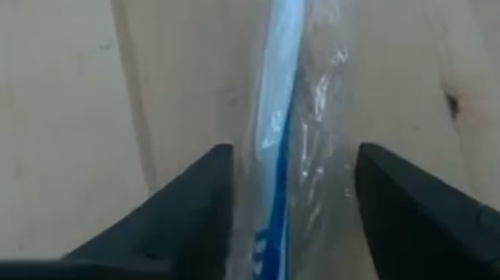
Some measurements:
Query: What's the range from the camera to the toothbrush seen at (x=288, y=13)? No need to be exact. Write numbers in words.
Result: eleven centimetres
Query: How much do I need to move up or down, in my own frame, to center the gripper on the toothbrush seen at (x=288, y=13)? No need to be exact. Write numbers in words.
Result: three centimetres up
